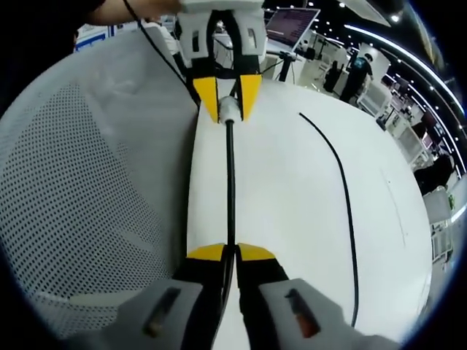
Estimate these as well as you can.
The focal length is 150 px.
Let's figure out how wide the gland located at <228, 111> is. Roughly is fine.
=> ~0.02m
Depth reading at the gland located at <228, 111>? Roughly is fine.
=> ~0.13m
